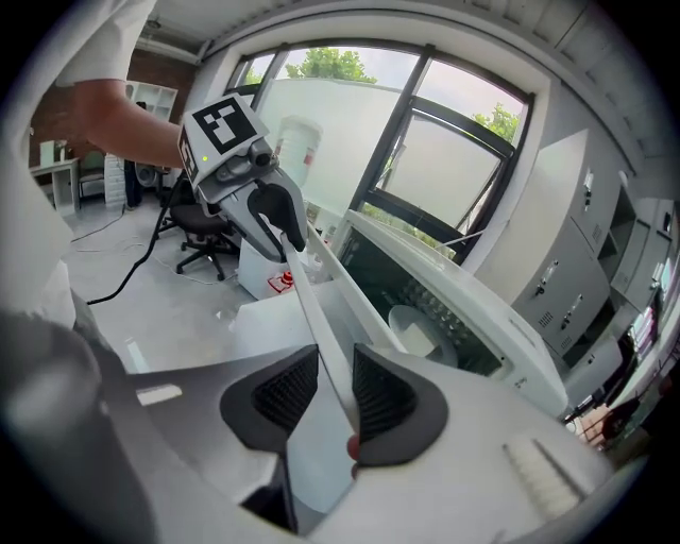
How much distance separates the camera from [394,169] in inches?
46.03

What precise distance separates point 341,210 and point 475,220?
1.039 m

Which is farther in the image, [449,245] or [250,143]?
[449,245]

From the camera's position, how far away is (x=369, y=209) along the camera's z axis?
1.254 m

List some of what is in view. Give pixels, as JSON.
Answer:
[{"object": "door handle", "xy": [303, 288]}]

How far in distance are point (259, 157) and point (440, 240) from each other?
1.251m

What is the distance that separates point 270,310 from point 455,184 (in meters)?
1.463

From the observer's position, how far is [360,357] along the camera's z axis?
8.5cm

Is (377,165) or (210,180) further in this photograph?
(377,165)

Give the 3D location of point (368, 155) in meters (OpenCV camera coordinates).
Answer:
(0.249, -0.879, 1.108)

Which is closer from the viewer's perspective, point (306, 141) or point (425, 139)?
point (306, 141)

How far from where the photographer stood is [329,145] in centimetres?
119.9

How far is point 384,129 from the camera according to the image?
0.933 m

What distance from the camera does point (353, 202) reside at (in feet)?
3.938

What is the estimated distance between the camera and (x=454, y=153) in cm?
90.7

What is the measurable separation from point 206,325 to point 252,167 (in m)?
1.128

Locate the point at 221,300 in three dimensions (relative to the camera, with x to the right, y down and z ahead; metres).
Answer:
(-0.859, 0.246, 1.046)

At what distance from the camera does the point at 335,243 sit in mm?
348
